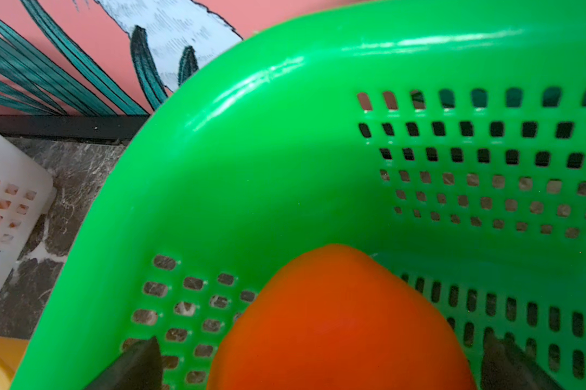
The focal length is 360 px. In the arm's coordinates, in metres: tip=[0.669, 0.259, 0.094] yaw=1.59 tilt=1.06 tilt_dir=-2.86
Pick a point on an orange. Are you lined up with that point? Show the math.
Orange: at (342, 382)
Where the gripper would land, going straight down: (320, 357)
Error right in the picture ~ 0.011 m
Error up in the picture ~ -0.005 m
Picture right, in the arm's axes = (cos(yaw), sin(yaw)) = (cos(1.59), sin(1.59)) = (-0.019, 1.000)
Picture up, in the arm's axes = (-sin(yaw), cos(yaw)) = (-1.000, -0.019)
Move = error right * picture right + error up * picture up = 0.011 * (-0.019, 1.000) + (-0.005) * (-1.000, -0.019) = (0.005, 0.011) m
Goal = tip + move = (0.669, 0.259) + (0.005, 0.011) = (0.674, 0.270) m
Length of the move = sqrt(0.005**2 + 0.011**2) = 0.012 m
Lined up (within 0.02 m)? 0.012 < 0.02, so yes
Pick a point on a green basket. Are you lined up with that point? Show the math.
Green basket: at (570, 141)
Where the gripper would land, going straight down: (320, 357)
Error right in the picture ~ 0.068 m
Error up in the picture ~ 0.043 m
Picture right, in the arm's axes = (cos(yaw), sin(yaw)) = (cos(1.59), sin(1.59)) = (-0.019, 1.000)
Picture up, in the arm's axes = (-sin(yaw), cos(yaw)) = (-1.000, -0.019)
Move = error right * picture right + error up * picture up = 0.068 * (-0.019, 1.000) + 0.043 * (-1.000, -0.019) = (-0.044, 0.067) m
Goal = tip + move = (0.669, 0.259) + (-0.044, 0.067) = (0.625, 0.326) m
Length of the move = sqrt((-0.044)**2 + 0.067**2) = 0.080 m
Lined up (within 0.02 m)? 0.080 >= 0.02, so no
